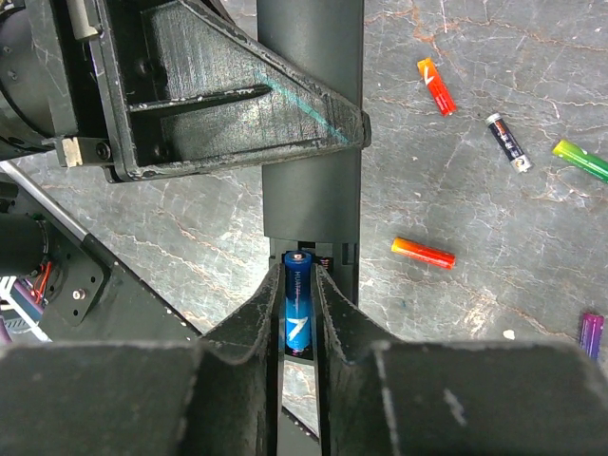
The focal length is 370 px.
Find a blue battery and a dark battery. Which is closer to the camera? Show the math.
Blue battery: pixel (298, 261), depth: about 14.1 cm
Dark battery: pixel (520, 161), depth: about 23.8 cm
Comparison: 14.1 < 23.8
Closer to the camera: blue battery
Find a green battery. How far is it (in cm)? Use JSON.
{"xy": [566, 151], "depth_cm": 22.9}
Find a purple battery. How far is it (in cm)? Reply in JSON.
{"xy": [592, 328], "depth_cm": 22.4}
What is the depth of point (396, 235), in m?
0.27
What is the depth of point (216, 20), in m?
0.12
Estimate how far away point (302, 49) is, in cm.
12.7
